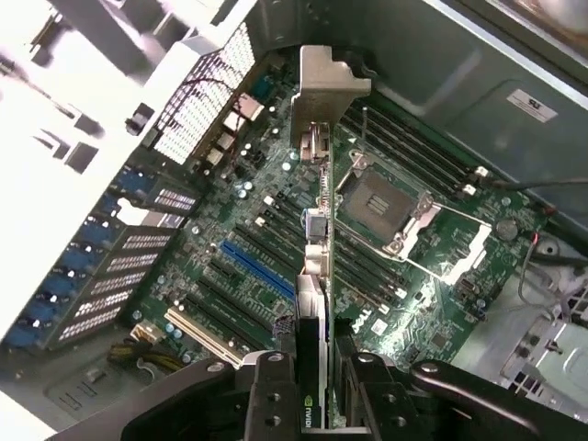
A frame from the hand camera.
Point to the green motherboard, then give the depth in cm.
Answer: 249,231, 35 cm
Tell me how far into the scene the surface at 144,327 sits, measured from the camera. In cm, please. Just the number.
Answer: 33
